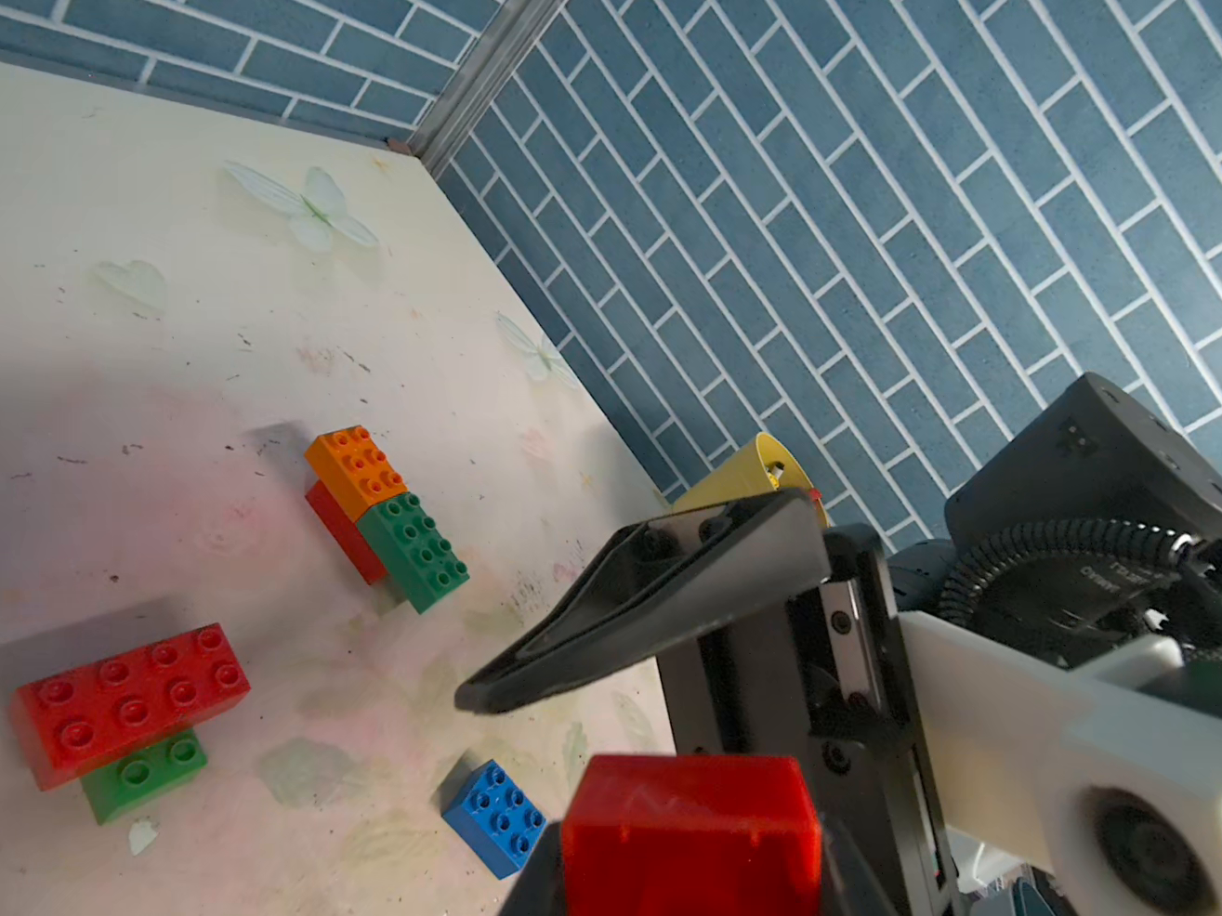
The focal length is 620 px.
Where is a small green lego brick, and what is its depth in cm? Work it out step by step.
Pixel: (400, 529)
Edge pixels: (381, 504), (445, 595)
Size in the image = sqrt((445 - 381)^2 + (595 - 504)^2) = 111 px
Real size ≈ 6.1 cm
Depth = focal length * real size / size in the image = 620 * 6.1 / 111 = 34.1 cm
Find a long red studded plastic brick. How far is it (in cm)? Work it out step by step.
Pixel: (121, 703)
Edge pixels: (109, 657), (148, 744)
Size in the image = sqrt((148 - 109)^2 + (744 - 657)^2) = 95 px
Real size ≈ 3.4 cm
Depth = focal length * real size / size in the image = 620 * 3.4 / 95 = 22.2 cm
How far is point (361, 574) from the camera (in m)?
0.375
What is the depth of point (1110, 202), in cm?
55.9
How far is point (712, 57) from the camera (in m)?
0.628
